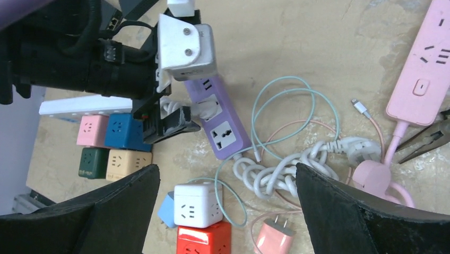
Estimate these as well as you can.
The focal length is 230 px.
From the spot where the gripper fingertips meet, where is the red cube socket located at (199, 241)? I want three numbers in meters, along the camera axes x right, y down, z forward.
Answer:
(-0.038, 0.122, 0.157)
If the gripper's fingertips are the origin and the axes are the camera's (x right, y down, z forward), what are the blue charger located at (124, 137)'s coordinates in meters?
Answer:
(-0.173, -0.014, 0.235)
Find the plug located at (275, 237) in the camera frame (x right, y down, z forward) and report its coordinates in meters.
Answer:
(0.059, 0.138, 0.293)
